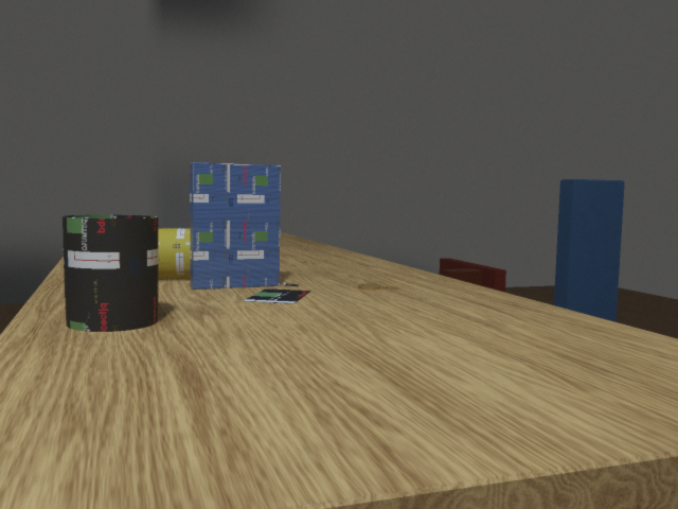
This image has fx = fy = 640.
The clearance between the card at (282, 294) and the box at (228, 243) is 2.0 cm.
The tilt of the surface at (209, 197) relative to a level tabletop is 90°.
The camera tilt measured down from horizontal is 5°.
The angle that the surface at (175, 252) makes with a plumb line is 7°.
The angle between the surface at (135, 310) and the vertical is 1°.
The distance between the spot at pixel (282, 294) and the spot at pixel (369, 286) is 11.1 cm.
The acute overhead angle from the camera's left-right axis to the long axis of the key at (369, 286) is 11°.
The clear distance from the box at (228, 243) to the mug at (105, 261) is 12.2 cm.
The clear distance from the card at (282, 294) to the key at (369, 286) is 6.3 cm.
